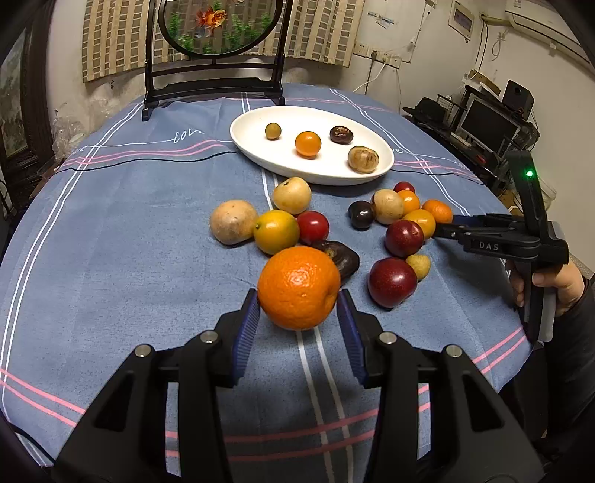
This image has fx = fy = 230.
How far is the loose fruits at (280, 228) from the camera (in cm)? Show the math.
Physical size ~ 3.8 cm
Edges: (254, 240), (297, 221)
Size in pixels = sqrt((297 - 254)**2 + (240 - 221)**2) = 47 px
Depth = focal length * physical size / size in pixels = 230 * 3.8 / 47 = 18.6 cm
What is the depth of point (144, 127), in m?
0.347
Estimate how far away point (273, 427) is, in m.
0.099
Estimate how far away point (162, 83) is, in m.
0.839
